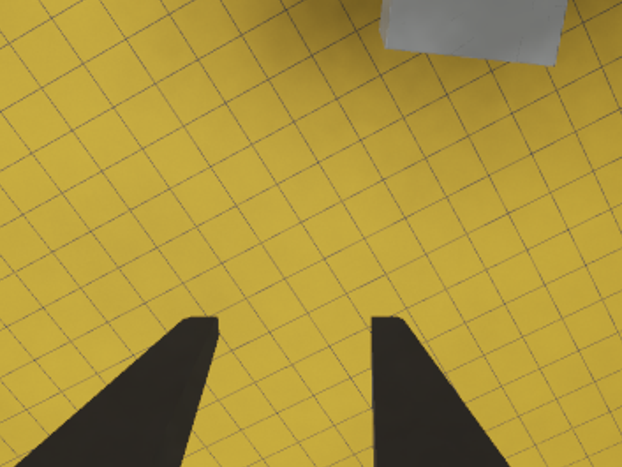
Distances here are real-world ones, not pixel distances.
d(the spot at pixel x=499, y=39, the spot at pixel x=564, y=411) = 153 millimeters.
camera depth of the spot at pixel x=607, y=423 = 254 millimeters.
depth reading for the spot at pixel x=404, y=207 = 221 millimeters.
measured depth of the spot at pixel x=540, y=314 = 236 millimeters.
the spot at pixel x=499, y=39 depth (from camera) = 163 millimeters.
